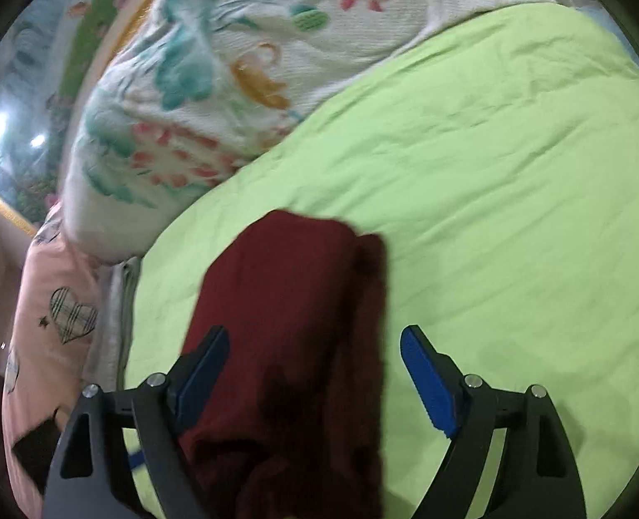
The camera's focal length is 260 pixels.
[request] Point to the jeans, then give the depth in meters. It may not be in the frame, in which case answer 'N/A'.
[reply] N/A
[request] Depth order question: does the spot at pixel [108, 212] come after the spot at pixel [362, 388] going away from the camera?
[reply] yes
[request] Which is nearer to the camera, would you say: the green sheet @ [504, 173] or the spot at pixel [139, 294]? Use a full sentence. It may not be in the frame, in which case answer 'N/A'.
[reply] Between the green sheet @ [504, 173] and the spot at pixel [139, 294], the one more in the foreground is the green sheet @ [504, 173].
